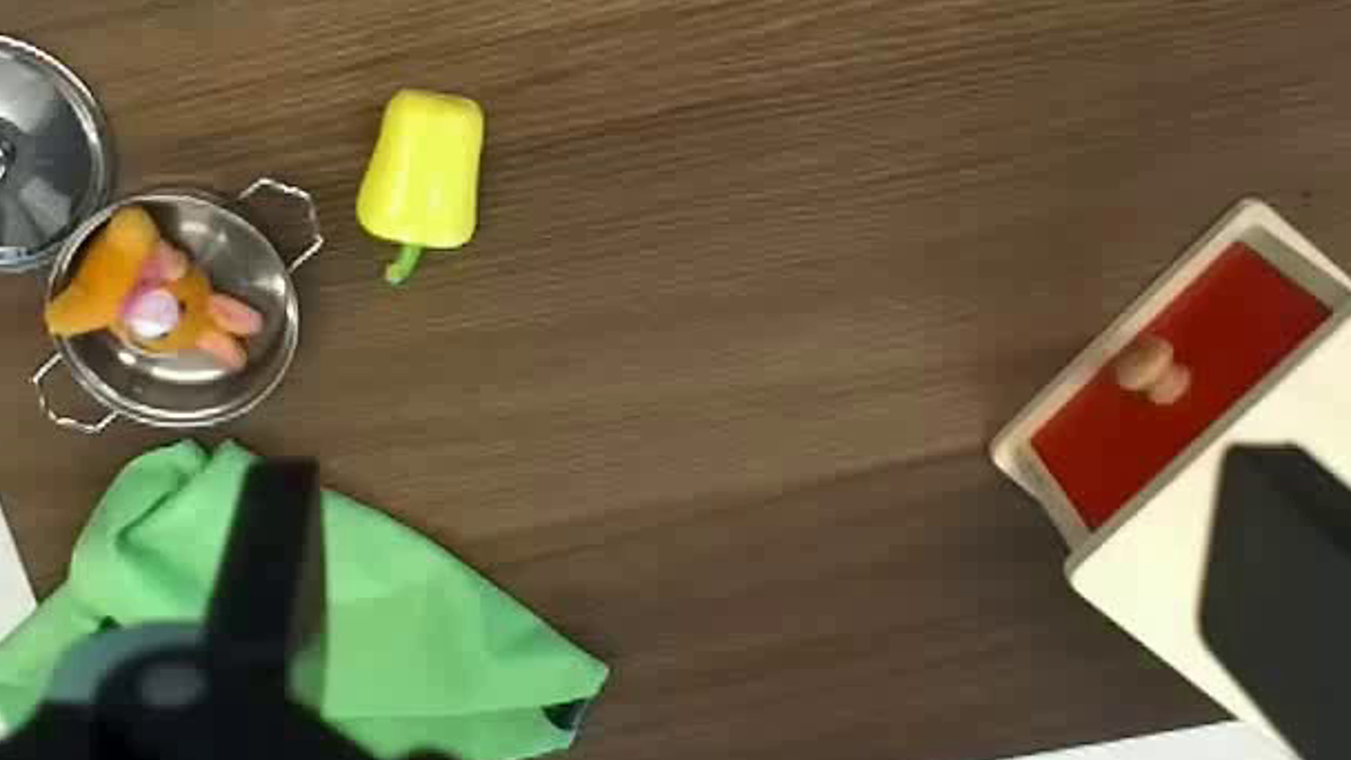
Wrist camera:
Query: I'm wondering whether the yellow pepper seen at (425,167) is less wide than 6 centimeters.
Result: Yes
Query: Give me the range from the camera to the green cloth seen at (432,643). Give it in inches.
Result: 27.8 inches.
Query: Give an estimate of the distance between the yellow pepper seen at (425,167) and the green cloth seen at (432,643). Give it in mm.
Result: I'd say 224 millimeters.
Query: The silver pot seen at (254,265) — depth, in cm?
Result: It's 65.9 centimeters away.
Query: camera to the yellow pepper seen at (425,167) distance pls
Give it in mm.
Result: 597 millimeters.
